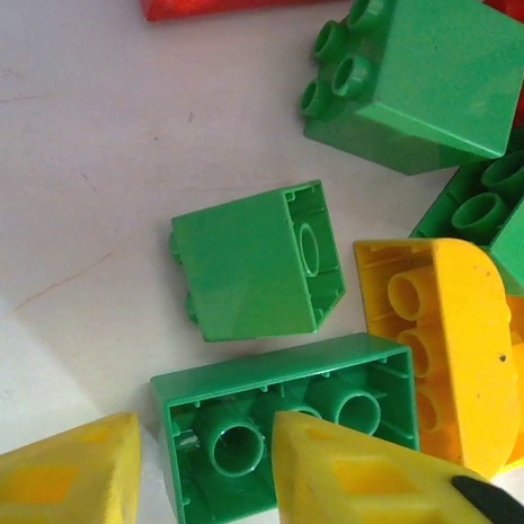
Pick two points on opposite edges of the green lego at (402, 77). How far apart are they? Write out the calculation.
Real size ≈ 5.0 cm
Endpoints: (314, 55), (515, 106)
Size in pixels = sqrt((515 - 314)^2 + (106 - 55)^2) = 207 px
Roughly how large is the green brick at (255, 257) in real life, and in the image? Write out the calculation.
Real size ≈ 3.1 cm
Endpoints: (242, 200), (273, 335)
Size in pixels = sqrt((273 - 242)^2 + (335 - 200)^2) = 139 px
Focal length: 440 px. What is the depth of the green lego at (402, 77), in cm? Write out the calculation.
Depth = focal length * real size / size in pixels = 440 * 5.0 / 207 = 10.6 cm
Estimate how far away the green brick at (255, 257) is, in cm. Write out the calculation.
Depth = focal length * real size / size in pixels = 440 * 3.1 / 139 = 9.8 cm
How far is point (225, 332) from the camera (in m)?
0.10
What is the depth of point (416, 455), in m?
0.07
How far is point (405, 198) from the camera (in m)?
0.14
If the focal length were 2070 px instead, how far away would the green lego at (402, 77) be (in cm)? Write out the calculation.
Depth = focal length * real size / size in pixels = 2070 * 5.0 / 207 = 50.0 cm
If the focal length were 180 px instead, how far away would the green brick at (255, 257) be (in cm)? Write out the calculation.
Depth = focal length * real size / size in pixels = 180 * 3.1 / 139 = 4.0 cm
